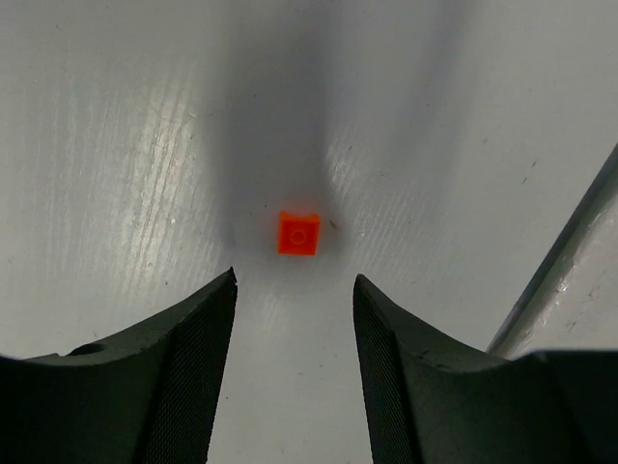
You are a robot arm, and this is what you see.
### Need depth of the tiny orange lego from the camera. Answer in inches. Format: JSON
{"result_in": 6.2}

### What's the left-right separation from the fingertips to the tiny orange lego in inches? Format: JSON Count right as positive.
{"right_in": 0.1}

